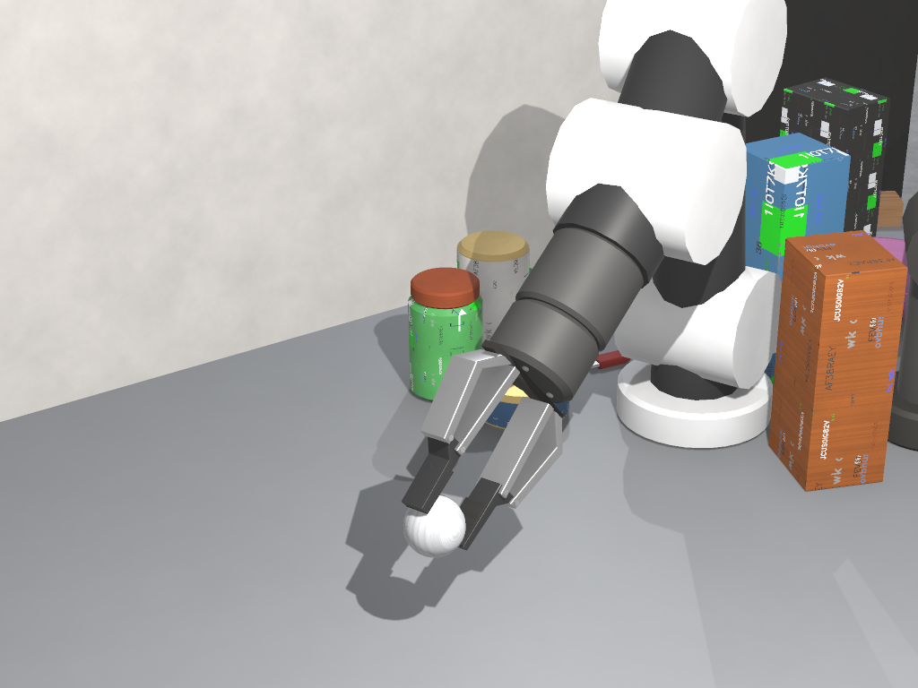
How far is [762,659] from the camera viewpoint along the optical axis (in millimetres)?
1212

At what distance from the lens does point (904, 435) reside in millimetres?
1471

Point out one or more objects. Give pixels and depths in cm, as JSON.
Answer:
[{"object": "plug", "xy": [610, 360], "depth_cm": 161.6}, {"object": "ball", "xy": [435, 528], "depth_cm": 116.4}]

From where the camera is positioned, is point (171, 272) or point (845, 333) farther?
point (171, 272)

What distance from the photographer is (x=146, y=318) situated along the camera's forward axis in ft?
6.38

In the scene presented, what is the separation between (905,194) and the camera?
3786 millimetres

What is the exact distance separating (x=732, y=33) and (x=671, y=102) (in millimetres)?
74

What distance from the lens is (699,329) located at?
1440 millimetres

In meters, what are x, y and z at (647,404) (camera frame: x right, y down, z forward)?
(0.161, 0.052, 1.481)

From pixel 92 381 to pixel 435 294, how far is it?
583 mm

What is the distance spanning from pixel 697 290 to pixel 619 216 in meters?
0.23

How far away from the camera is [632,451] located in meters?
1.48

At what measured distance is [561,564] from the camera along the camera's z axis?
1321 mm

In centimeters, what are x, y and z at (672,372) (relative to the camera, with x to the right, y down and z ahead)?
(18.3, 2.4, 148.3)

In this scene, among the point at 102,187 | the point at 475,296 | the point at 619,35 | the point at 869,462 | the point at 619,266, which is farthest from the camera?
the point at 102,187

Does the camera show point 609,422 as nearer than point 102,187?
Yes

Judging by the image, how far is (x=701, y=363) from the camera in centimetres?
145.3

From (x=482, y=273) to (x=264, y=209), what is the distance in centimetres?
50.0
